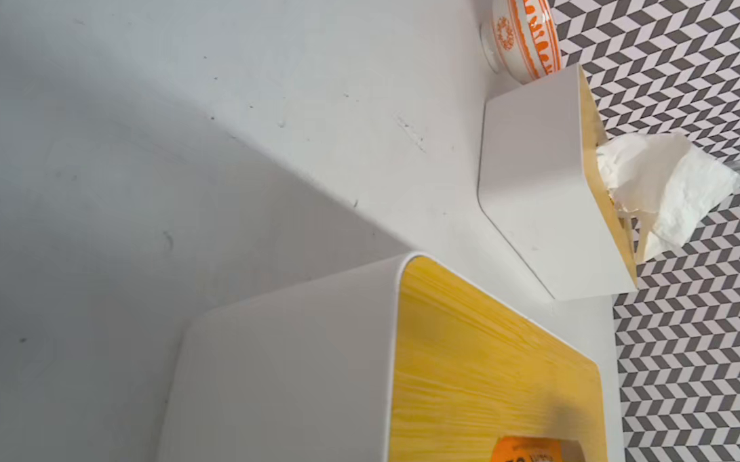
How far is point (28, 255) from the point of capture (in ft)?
0.53

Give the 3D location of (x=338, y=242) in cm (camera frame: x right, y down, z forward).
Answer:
(-1.3, 0.7, 26.0)

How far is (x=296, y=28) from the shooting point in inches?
10.56

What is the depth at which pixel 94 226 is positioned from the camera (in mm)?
176

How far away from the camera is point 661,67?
577 mm

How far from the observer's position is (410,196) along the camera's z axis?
0.32 metres

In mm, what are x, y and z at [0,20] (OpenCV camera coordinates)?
(-102, -57, 172)

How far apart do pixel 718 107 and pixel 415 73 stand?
1.878 ft

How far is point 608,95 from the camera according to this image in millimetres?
636

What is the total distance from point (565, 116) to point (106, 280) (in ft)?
1.06

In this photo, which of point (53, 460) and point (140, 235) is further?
point (140, 235)

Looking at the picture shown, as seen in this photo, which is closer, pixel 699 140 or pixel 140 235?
pixel 140 235

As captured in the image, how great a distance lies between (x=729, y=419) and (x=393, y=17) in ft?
2.53

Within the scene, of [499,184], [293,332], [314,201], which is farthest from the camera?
[499,184]

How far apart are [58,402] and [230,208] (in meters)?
0.09

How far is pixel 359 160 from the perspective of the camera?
0.29m

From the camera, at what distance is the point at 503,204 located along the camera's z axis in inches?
14.57

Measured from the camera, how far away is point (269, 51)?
0.820 ft

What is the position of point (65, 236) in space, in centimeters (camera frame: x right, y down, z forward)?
(-8.7, 0.3, 16.9)

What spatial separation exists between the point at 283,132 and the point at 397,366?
15.7cm

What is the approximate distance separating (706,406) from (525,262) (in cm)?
52.8

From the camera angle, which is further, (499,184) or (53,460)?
(499,184)

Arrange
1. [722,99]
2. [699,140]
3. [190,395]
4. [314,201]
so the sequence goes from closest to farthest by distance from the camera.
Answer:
[190,395], [314,201], [722,99], [699,140]
